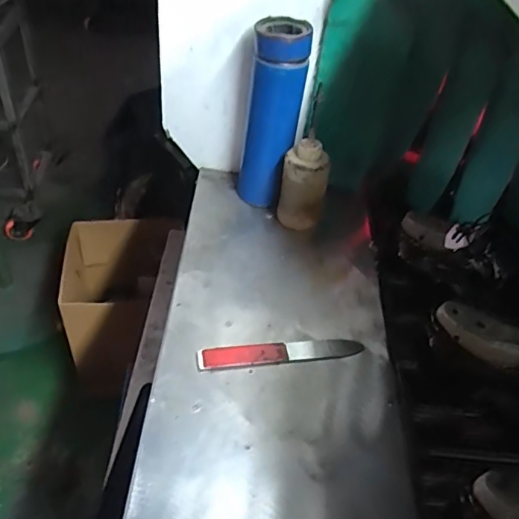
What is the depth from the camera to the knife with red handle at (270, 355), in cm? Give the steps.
Edges: (196, 360), (363, 345)
Physical size across the view ≈ 16.7 cm
Apparent size = √((363 - 196)² + (360 - 345)²) = 168 px
Focal length ≈ 530 px
Depth = focal length × physical size / apparent size = 530 × 16.7 / 168 = 52.7 cm
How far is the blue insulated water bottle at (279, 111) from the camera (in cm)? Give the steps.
Edges: (285, 16), (264, 207)
Physical size across the view ≈ 23.5 cm
Apparent size = √((285 - 264)² + (207 - 16)²) = 192 px
Depth = focal length × physical size / apparent size = 530 × 23.5 / 192 = 64.9 cm
